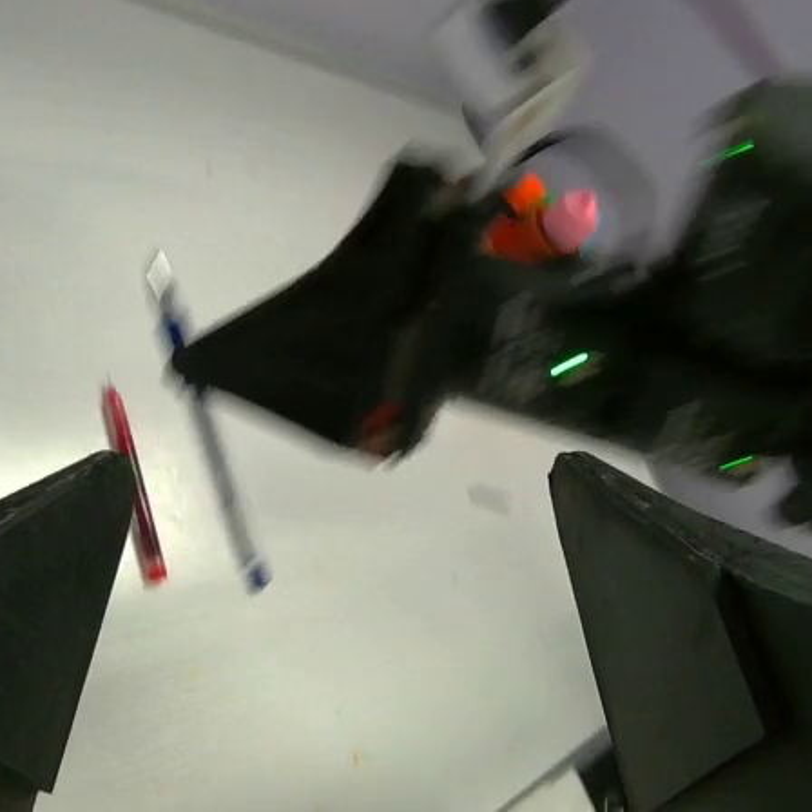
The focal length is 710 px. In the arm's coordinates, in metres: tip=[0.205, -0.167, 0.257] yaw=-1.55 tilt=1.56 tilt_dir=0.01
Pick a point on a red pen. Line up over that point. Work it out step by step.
Red pen: at (151, 559)
Spot straight below the gripper: (15, 710)
Gap right in the picture ≈ 0.047 m
Gap up in the picture ≈ 0.083 m
Picture right, in the arm's axes = (cos(yaw), sin(yaw)) = (cos(-1.55), sin(-1.55)) = (0.021, -1.000)
Picture up, in the arm's axes = (-sin(yaw), cos(yaw)) = (1.000, 0.021)
Move = gap right · picture right + gap up · picture up = 0.047 · (0.021, -1.000) + 0.083 · (1.000, 0.021) = (0.084, -0.045) m
New position = tip + move = (0.205, -0.167) + (0.084, -0.045) = (0.289, -0.212) m
Distance to move = √(0.084² + (-0.045)²) = 0.095 m
Already lined up (within 0.02 m)? 0.095 ≥ 0.02, so no
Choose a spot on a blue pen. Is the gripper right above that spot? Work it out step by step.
Blue pen: at (164, 285)
Spot straight below the gripper: (15, 710)
Gap right in the picture ≈ 0.018 m
Gap up in the picture ≈ 0.268 m
Picture right, in the arm's axes = (cos(yaw), sin(yaw)) = (cos(-1.55), sin(-1.55)) = (0.021, -1.000)
Picture up, in the arm's axes = (-sin(yaw), cos(yaw)) = (1.000, 0.021)
Move = gap right · picture right + gap up · picture up = 0.018 · (0.021, -1.000) + 0.268 · (1.000, 0.021) = (0.268, -0.012) m
New position = tip + move = (0.205, -0.167) + (0.268, -0.012) = (0.473, -0.179) m
Distance to move = √(0.268² + (-0.012)²) = 0.268 m
Lined up (within 0.02 m)? 0.268 ≥ 0.02, so no
